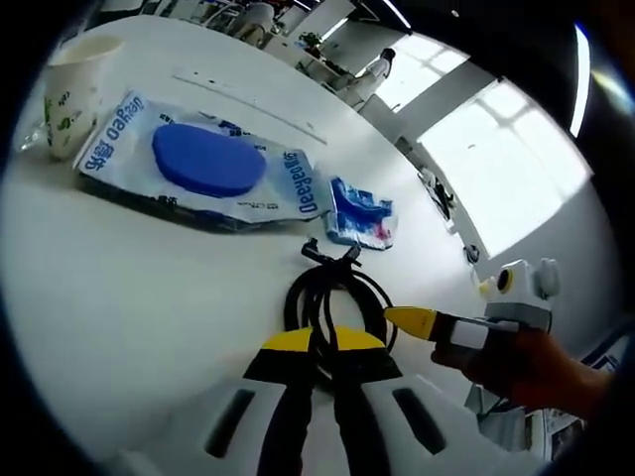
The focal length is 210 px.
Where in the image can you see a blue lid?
[204, 164]

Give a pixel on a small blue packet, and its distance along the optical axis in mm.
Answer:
(359, 213), 259 mm

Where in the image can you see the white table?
(129, 298)

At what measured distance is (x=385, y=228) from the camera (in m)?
0.30

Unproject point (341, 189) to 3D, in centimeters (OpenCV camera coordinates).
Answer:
(1.9, -5.0, 22.2)

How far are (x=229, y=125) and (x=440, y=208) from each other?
1.31 meters

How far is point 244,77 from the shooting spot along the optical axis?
0.29 meters

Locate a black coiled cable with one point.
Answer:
[335, 293]

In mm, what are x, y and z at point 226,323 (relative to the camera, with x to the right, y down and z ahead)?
(-56, 51, 105)

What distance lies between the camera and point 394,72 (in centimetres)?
271.7

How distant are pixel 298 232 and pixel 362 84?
10.658 ft

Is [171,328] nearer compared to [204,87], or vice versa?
[171,328]

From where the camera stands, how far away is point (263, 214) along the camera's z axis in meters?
0.15

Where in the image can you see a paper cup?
(74, 93)

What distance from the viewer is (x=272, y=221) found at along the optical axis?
0.498 feet

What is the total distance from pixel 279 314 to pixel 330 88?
3.11 meters

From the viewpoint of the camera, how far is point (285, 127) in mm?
279

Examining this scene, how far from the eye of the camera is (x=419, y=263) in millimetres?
368

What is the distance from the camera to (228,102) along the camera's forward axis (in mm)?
215

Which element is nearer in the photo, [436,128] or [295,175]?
[295,175]

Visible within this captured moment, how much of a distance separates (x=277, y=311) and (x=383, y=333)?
0.343 feet

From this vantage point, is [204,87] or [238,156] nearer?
[238,156]
